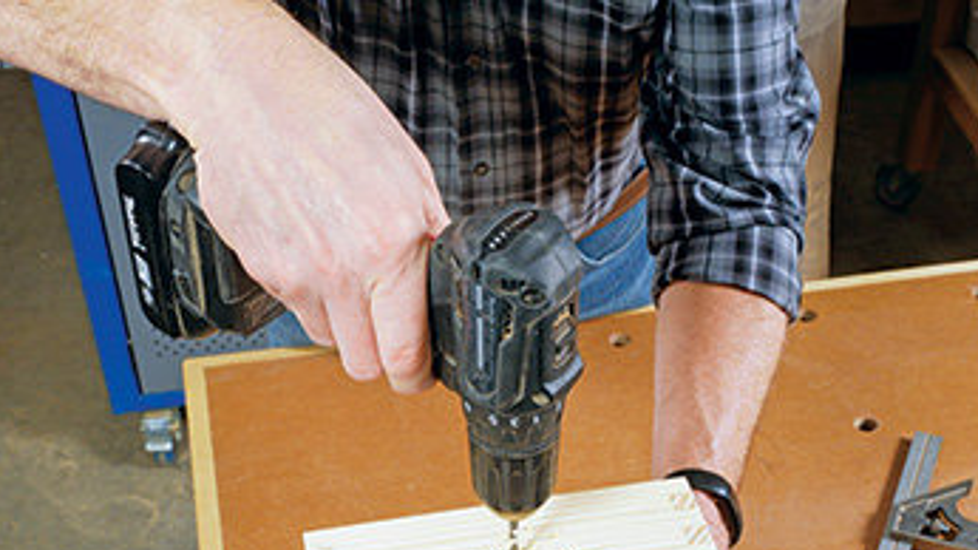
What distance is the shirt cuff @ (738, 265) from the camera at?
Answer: Looking through the camera, the shirt cuff @ (738, 265) is about 169 cm away.
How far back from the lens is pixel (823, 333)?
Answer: The distance from the camera to pixel (823, 333) is 196 cm.
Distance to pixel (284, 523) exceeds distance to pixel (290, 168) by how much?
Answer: From the camera, pixel (284, 523) is more distant than pixel (290, 168) by 50 cm.
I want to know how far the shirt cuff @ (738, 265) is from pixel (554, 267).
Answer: distance from the shirt cuff @ (738, 265) to pixel (554, 267) is roughly 52 cm
